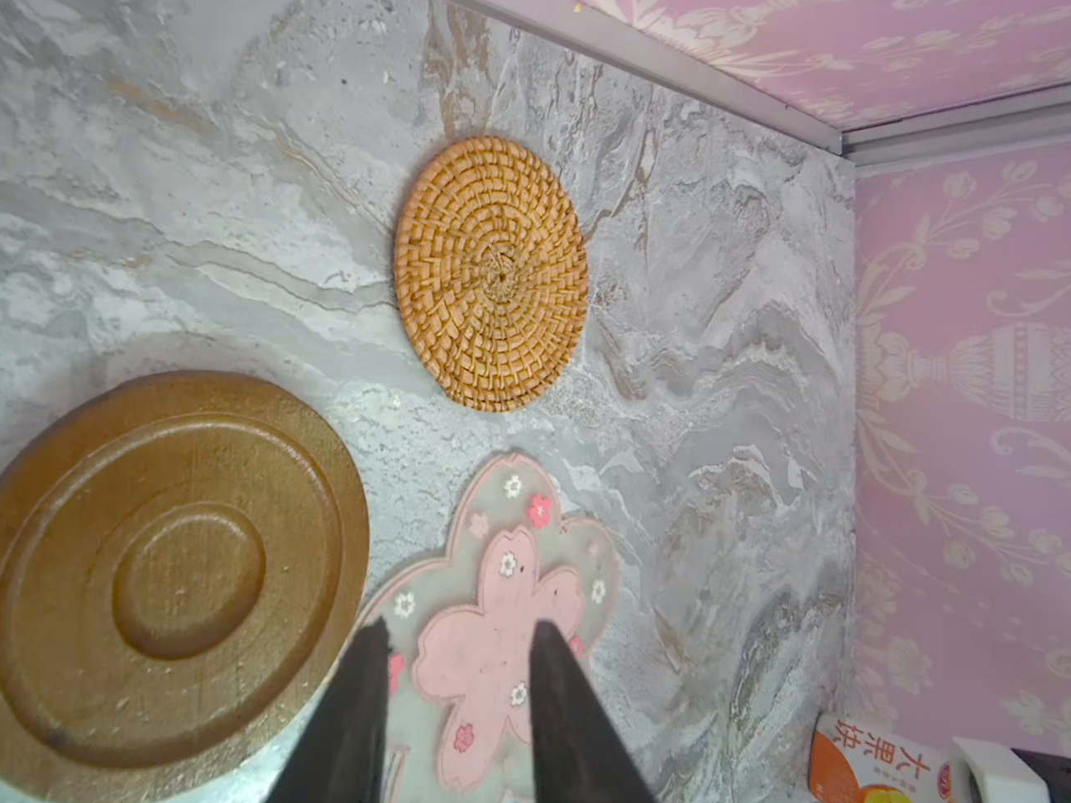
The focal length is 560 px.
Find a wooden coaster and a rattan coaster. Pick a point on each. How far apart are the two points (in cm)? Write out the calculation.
Wooden coaster: pixel (160, 568), depth ≈ 15.5 cm
Rattan coaster: pixel (491, 255), depth ≈ 23.3 cm
Gap in the image plane ≈ 13.3 cm
Depth gap = 23.3 - 15.5 = 7.8 cm
Straight-line distance = √(gap in the image plane² + depth gap²) = √(13.3² + 7.8²) = 15.4 cm
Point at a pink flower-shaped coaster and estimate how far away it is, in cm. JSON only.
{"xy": [524, 565], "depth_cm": 25.0}
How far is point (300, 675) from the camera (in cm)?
17.9
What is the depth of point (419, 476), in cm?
21.8
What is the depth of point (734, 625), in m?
0.38
